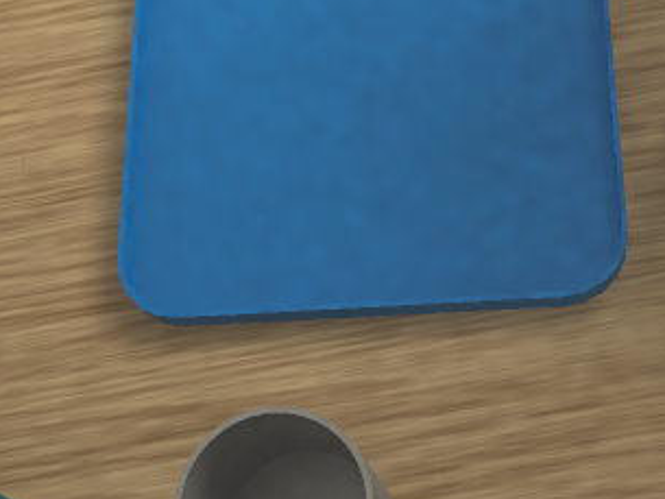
Input: Q: distance between the tray at (373, 79) and the spot at pixel (323, 245)? In m, please.
Output: Approximately 0.102 meters.
Input: If I'm looking through this camera, how far away is the tray at (373, 79)? In m, please.
Output: Approximately 0.806 meters.
Input: Estimate the true distance between the spot at pixel (343, 212) and the spot at pixel (79, 273). In m, please.
Output: Approximately 0.151 meters.
Input: Less than 0.37 meters between the lens and the spot at pixel (395, 227)? True or false?
Output: False.
Input: What's the camera's distance to the spot at pixel (323, 245)? In m, please.
Output: Approximately 0.777 meters.
Input: From where this photo was taken, how far away is the spot at pixel (79, 273)? In m, please.
Output: Approximately 0.801 meters.
Input: depth from camera for the spot at pixel (249, 147)
In m, please.
Output: Approximately 0.806 meters.
Input: what is distance of the spot at pixel (343, 212) to the camera
In m, please.
Output: Approximately 0.782 meters.
